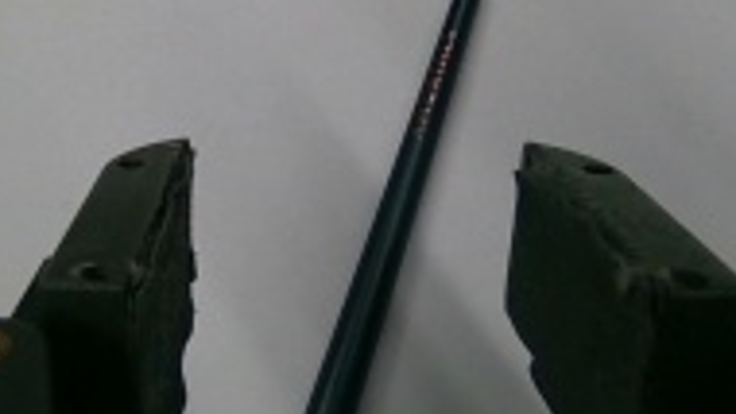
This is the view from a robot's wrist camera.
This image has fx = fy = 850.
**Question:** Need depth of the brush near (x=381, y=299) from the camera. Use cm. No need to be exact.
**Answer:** 15

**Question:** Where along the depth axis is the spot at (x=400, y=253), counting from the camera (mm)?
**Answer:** 155

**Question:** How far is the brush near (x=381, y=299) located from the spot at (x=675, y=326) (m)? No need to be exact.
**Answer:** 0.08

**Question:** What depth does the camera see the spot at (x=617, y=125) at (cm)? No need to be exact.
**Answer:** 16

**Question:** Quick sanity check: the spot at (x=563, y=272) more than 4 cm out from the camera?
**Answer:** Yep

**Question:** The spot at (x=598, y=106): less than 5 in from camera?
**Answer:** Nope

